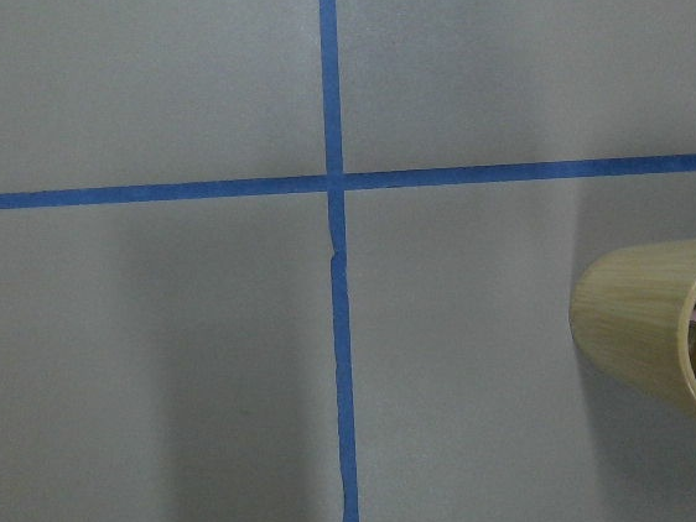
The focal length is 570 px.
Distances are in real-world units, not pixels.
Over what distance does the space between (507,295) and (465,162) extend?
0.083 m

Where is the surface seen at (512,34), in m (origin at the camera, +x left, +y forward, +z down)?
(-0.097, 0.338, -0.134)

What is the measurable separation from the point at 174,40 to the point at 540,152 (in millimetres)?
230

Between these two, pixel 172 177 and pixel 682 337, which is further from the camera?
pixel 172 177

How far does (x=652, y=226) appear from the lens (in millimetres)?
334

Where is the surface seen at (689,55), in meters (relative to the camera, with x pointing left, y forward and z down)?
(-0.199, 0.332, -0.121)

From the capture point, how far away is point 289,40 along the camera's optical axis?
34.6cm

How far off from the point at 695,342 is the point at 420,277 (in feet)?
0.523

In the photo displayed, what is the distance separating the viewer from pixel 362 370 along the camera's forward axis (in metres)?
0.346

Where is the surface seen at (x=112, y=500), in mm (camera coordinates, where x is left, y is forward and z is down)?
(146, 356, 149)

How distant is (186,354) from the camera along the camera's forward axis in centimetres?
35.2

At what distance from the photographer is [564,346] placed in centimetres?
33.8

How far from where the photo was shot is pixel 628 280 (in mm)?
268

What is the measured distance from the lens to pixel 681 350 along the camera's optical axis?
21.1 centimetres

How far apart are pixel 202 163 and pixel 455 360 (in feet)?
0.636

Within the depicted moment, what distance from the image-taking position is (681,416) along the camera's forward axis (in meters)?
0.334

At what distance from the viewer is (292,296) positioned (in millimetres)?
348

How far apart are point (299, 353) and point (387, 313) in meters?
0.059

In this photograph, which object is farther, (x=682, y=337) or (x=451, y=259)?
(x=451, y=259)

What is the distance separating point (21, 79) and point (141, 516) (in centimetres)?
28.0
